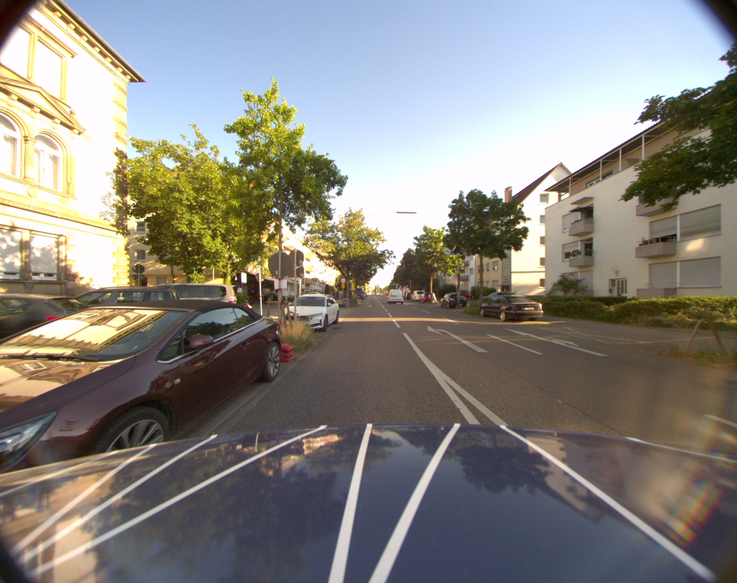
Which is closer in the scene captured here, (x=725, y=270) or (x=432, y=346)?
(x=432, y=346)

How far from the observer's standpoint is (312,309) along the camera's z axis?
10.3 m

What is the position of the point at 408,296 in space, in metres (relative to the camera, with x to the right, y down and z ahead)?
(8.11, 0.51, 54.85)

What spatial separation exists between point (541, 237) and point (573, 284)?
11.9 meters

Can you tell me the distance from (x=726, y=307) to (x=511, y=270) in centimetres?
2262

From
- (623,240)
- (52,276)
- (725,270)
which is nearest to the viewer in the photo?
(52,276)

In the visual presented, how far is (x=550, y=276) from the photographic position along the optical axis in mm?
27161

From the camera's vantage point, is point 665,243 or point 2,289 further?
point 665,243

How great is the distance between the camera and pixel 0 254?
359 inches

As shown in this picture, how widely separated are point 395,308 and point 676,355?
18664 millimetres

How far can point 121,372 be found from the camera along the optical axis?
217 centimetres

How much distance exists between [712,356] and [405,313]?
13292 millimetres

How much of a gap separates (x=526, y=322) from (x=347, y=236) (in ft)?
75.5

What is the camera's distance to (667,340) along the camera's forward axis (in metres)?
8.70

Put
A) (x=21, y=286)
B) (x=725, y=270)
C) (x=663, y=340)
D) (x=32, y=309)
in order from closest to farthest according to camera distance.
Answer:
1. (x=32, y=309)
2. (x=663, y=340)
3. (x=21, y=286)
4. (x=725, y=270)

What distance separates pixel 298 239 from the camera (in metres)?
48.5

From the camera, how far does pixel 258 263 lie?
8.68 meters

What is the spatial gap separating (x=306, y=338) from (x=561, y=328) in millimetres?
11546

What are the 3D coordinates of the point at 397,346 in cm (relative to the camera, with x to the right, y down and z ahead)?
(84, 157, 776)

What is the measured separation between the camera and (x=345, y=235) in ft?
119

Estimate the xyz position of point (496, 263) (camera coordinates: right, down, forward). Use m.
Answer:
(18.68, -4.55, 38.22)

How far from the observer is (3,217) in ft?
29.3

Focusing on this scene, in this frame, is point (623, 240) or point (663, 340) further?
point (623, 240)
